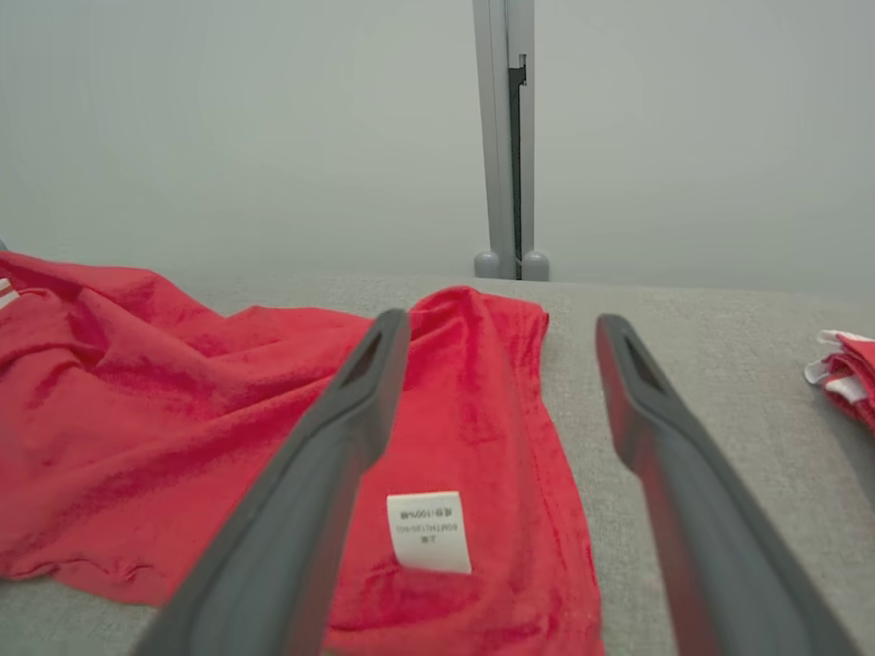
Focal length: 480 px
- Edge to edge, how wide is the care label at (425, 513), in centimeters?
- 2.4 cm.
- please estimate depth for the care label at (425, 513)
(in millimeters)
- 156 mm.
